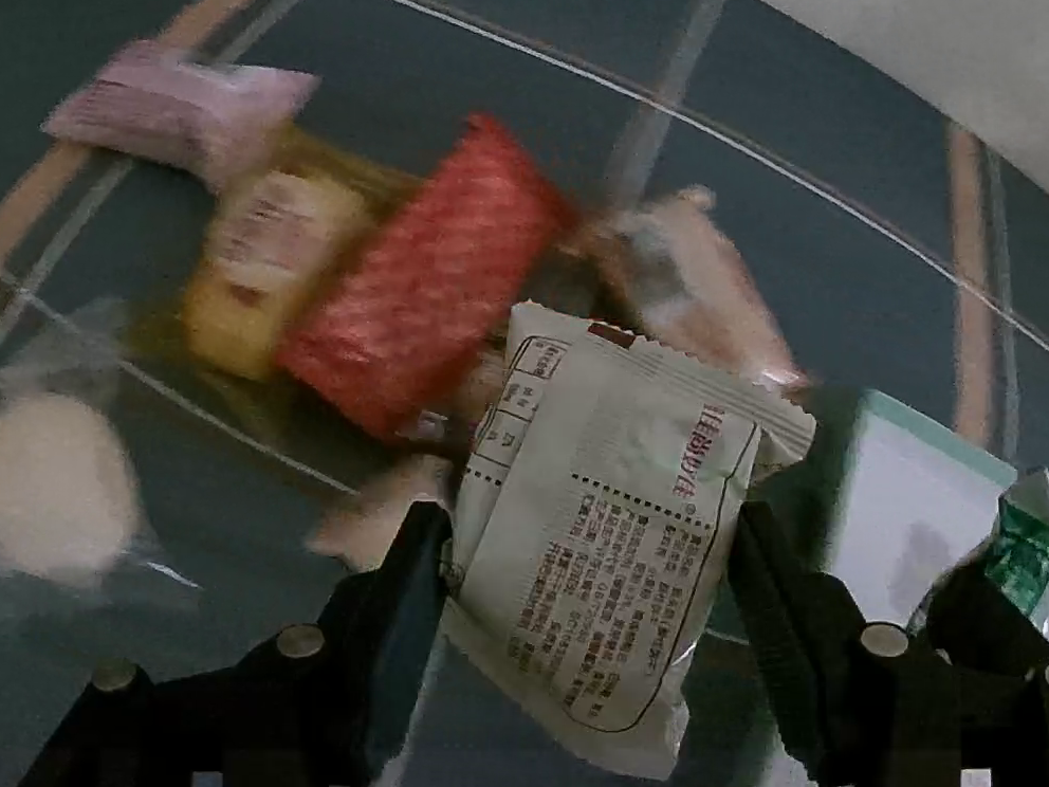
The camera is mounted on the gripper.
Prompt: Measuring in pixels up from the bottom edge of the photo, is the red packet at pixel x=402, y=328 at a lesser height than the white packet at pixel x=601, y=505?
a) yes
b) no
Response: b)

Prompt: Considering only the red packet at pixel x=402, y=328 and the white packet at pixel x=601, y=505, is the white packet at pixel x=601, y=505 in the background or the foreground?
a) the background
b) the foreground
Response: b)

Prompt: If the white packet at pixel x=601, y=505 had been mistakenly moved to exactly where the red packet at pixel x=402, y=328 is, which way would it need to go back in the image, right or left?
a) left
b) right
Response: b)

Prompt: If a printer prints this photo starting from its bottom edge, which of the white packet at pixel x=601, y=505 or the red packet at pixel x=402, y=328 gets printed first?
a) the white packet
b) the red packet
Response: a)

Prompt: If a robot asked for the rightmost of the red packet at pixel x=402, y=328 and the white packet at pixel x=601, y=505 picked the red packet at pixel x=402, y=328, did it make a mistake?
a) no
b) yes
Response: b)

